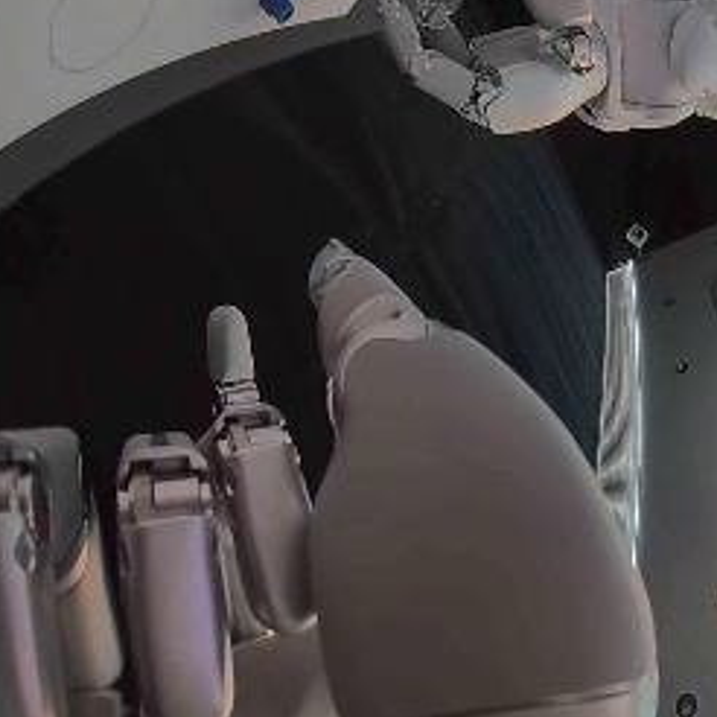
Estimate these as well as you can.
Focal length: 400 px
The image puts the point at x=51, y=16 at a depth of 118 mm.
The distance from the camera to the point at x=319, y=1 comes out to 315 mm.
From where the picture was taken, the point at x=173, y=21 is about 195 mm away.
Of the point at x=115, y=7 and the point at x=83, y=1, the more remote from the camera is the point at x=115, y=7.
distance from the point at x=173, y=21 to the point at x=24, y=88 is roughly 98 mm
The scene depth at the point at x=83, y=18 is 136 mm.
